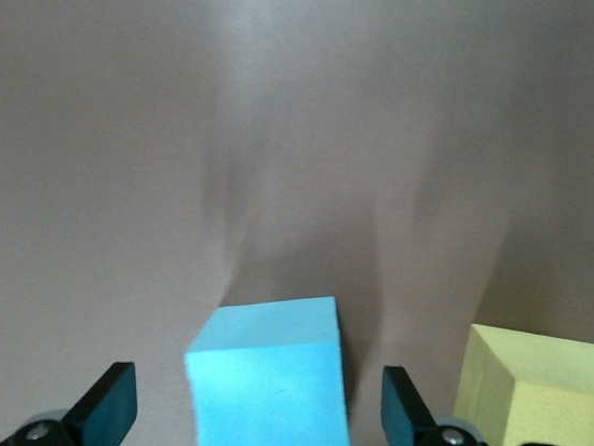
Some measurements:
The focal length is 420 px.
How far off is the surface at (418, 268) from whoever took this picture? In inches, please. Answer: About 8.1 in.
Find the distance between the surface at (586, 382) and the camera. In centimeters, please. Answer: About 15.8 cm.
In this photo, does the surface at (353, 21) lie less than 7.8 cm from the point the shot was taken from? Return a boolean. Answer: False
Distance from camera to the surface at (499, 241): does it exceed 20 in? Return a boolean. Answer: False
